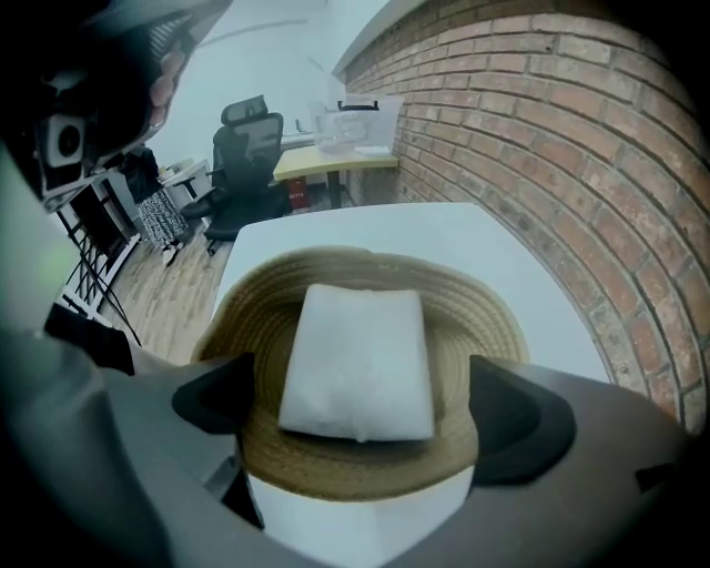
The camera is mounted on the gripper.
Of pixel 204,254 and pixel 230,275, the one farther from the camera is pixel 204,254.
Of pixel 265,216 and pixel 435,252, the one farther from the camera is pixel 265,216.
Of pixel 438,185 and pixel 237,223, the one farther from the camera is pixel 237,223.
Relative to the camera, pixel 401,155 sits at a depth of 0.692 metres.
A string stretched from pixel 237,223 to pixel 230,275 would measure 0.872 metres.
